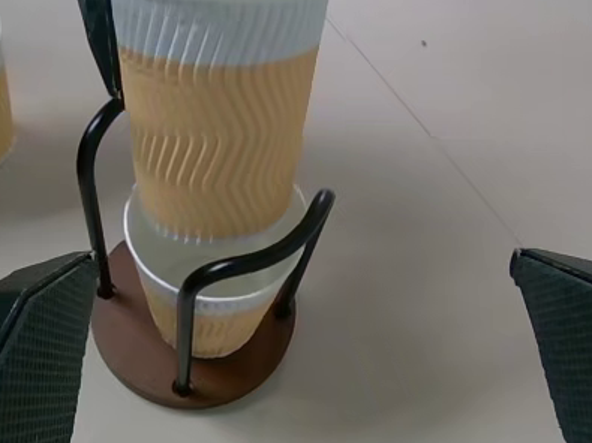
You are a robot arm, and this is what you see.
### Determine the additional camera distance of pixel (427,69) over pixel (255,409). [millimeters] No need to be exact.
159 mm

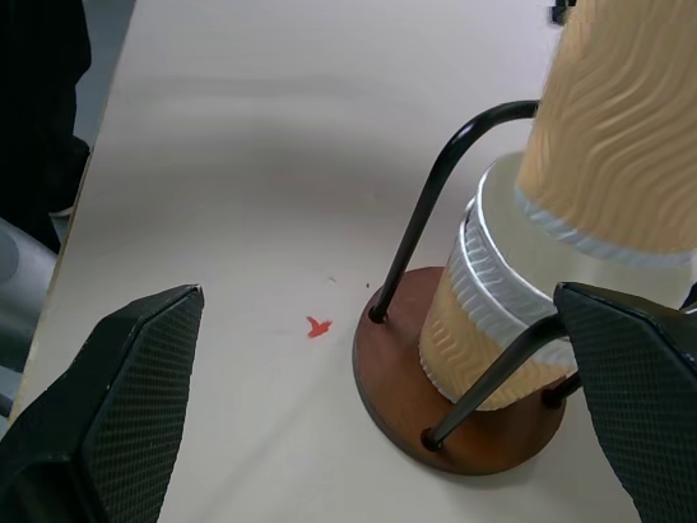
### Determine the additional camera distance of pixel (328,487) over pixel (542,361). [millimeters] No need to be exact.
47 mm

